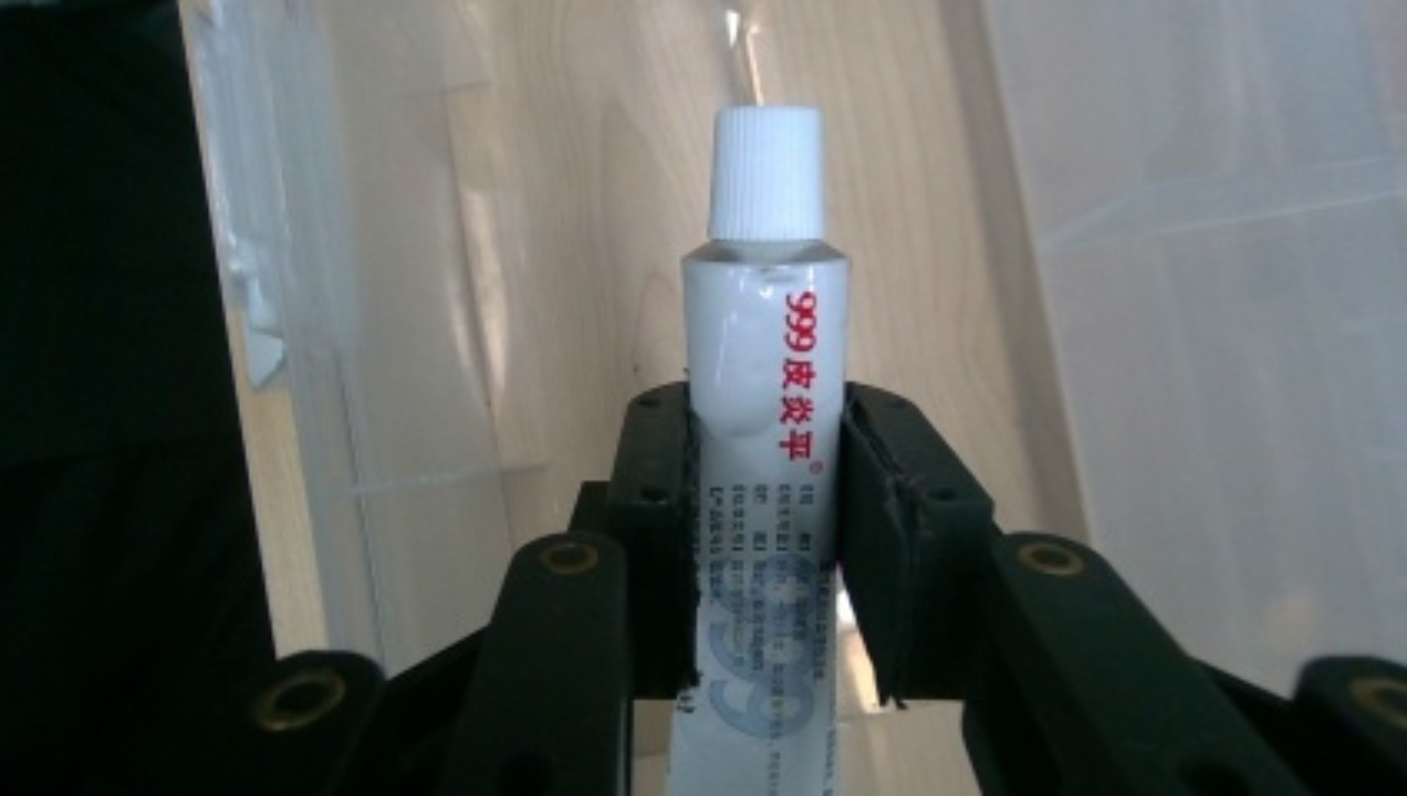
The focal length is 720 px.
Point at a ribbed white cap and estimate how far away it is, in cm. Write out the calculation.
Position in the image: (764, 170)
Endpoints: (766, 107), (766, 240)
Span in pixels = 240 - 107 = 133 px
Real span ~ 1.6 cm
Distance from the camera = focal length * real span / span in pixels = 720 * 1.6 / 133 = 8.7 cm
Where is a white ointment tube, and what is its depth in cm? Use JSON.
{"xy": [764, 436], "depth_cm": 9.1}
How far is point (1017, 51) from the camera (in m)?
0.230
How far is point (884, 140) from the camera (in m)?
0.227
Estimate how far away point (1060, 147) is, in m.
0.229
